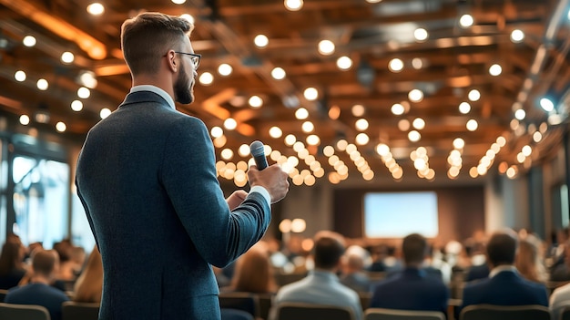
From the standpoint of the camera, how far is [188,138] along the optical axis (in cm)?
148

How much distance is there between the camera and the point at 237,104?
50.2ft

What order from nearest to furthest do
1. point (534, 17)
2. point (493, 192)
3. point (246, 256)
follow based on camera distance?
point (246, 256) → point (534, 17) → point (493, 192)

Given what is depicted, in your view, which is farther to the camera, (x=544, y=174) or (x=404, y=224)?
(x=404, y=224)

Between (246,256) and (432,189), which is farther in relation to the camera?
(432,189)

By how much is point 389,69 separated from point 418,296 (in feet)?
25.1

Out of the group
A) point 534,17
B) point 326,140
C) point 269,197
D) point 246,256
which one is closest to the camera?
point 269,197

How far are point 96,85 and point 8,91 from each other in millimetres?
1306

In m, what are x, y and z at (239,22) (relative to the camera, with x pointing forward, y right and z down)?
(9.58, -0.60, -1.79)

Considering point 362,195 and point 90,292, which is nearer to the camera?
point 90,292

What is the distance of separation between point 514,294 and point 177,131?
10.9 ft

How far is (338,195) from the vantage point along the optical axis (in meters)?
27.2

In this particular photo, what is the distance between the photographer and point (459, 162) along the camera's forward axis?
1866 cm

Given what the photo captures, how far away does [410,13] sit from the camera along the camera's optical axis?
29.2 feet

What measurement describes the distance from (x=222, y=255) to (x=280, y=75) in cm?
776

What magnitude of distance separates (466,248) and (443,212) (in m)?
8.08

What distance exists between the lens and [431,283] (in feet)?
15.9

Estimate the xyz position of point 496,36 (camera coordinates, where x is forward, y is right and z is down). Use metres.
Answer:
(8.54, 2.46, -1.43)

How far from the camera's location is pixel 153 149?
1495mm

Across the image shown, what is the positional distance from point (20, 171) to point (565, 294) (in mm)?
11081

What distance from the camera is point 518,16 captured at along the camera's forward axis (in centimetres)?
892

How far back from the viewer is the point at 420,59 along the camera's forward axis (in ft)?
37.1

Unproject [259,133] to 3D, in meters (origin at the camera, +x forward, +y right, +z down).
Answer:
(17.69, -0.62, -0.64)
